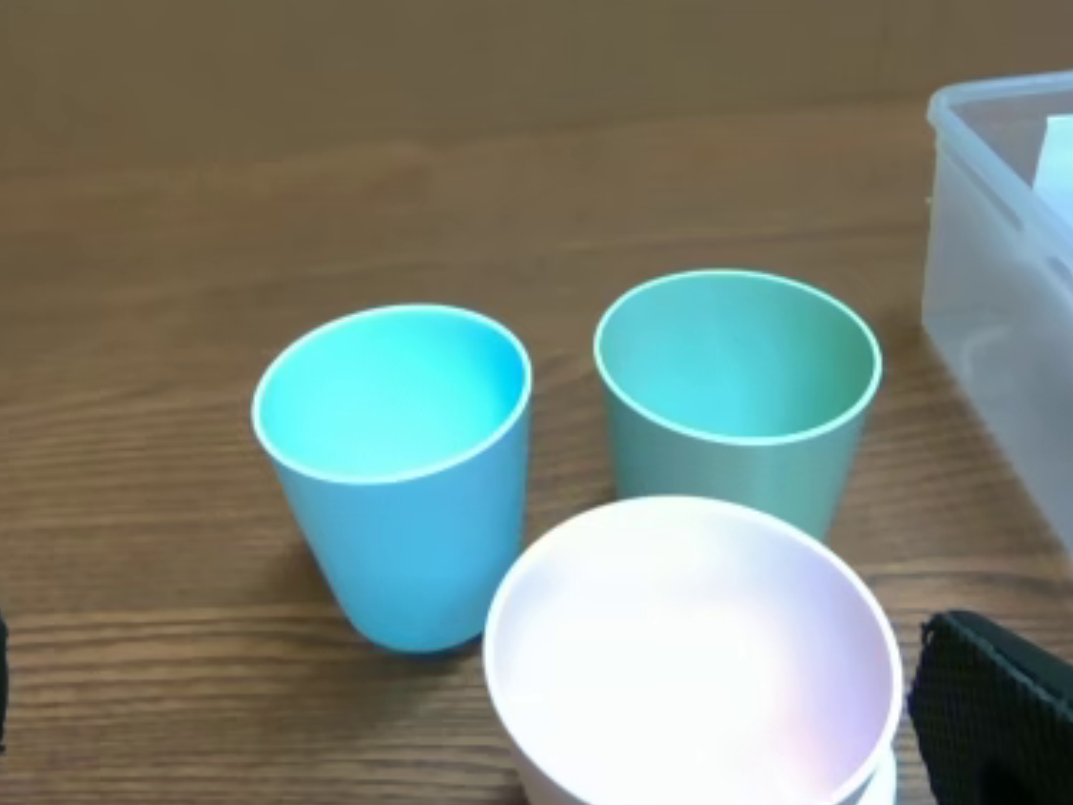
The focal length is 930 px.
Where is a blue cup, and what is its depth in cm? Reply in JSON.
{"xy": [392, 395], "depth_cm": 29.0}
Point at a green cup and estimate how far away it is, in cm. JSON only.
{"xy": [740, 363], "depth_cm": 29.4}
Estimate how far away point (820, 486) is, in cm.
24.1
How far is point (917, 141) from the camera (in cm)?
53.0
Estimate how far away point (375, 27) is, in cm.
56.1
